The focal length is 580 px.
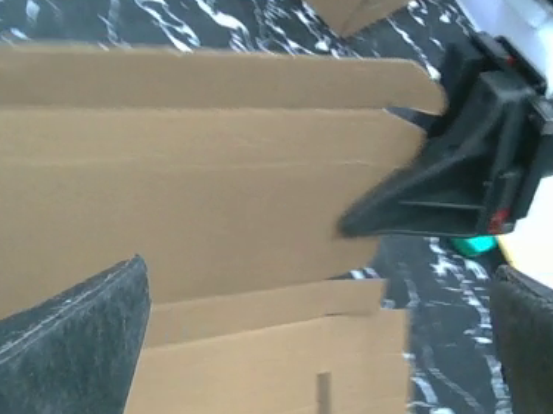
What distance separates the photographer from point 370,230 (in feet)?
1.08

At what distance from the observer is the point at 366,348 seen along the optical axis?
1.514 feet

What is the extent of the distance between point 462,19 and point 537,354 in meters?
0.67

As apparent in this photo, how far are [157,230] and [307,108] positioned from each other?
0.09 m

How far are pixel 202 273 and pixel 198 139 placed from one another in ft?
0.29

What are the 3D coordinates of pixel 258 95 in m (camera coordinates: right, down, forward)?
(-0.007, -0.049, 0.252)

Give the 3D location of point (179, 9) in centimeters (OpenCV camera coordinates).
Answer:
(-9.3, -19.1, 56.7)

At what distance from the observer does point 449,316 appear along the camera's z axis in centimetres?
51.7

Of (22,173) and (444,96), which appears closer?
(22,173)

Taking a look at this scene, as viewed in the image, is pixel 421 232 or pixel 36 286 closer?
pixel 36 286

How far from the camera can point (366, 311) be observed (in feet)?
1.54

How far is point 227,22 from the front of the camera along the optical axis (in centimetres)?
58.0

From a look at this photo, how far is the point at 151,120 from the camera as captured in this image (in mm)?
243

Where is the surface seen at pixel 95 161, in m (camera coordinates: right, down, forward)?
(-0.074, -0.019, 0.245)

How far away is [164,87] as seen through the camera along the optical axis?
238 millimetres

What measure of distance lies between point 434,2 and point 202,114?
0.55 metres

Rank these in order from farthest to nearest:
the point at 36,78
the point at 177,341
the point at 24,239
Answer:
the point at 177,341, the point at 24,239, the point at 36,78

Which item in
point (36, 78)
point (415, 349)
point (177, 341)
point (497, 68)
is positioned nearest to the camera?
point (36, 78)

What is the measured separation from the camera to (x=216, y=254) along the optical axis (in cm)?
30.8

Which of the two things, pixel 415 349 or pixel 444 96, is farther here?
pixel 415 349

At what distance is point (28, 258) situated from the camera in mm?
263

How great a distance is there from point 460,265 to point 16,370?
1.655 ft

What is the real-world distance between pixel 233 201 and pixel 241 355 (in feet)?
0.56
